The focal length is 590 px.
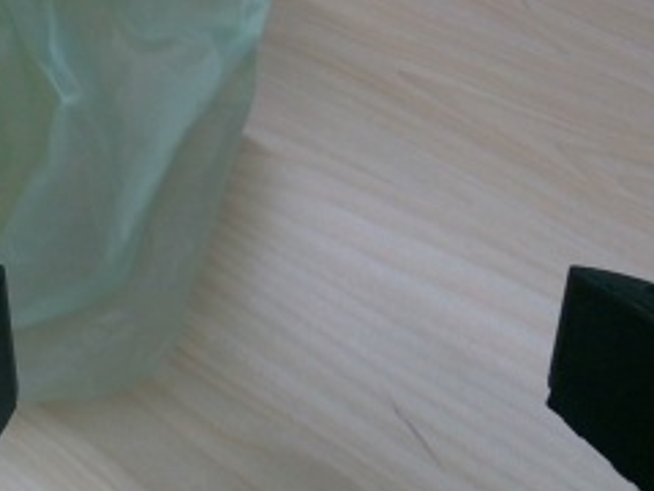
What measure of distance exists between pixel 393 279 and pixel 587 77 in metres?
0.138

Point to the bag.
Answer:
(9, 167)

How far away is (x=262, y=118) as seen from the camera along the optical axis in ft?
0.836

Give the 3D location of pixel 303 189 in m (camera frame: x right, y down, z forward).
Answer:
(-0.010, -0.022, 0.239)

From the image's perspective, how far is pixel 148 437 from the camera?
0.189 metres

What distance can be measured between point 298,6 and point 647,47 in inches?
6.30

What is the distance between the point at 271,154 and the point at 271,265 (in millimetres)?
52

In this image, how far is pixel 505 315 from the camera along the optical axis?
0.732 feet

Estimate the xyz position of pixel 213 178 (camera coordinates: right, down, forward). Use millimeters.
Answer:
(-44, -26, 228)

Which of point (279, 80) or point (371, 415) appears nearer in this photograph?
point (371, 415)

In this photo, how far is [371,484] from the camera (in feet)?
0.626

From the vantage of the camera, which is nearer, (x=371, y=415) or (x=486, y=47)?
(x=371, y=415)

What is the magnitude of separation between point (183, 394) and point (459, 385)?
0.093 meters

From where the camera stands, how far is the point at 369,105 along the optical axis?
264mm

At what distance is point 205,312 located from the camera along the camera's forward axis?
8.26 inches

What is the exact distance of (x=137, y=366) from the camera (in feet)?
0.645

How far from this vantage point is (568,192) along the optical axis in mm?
252

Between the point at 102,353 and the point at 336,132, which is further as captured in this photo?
the point at 336,132
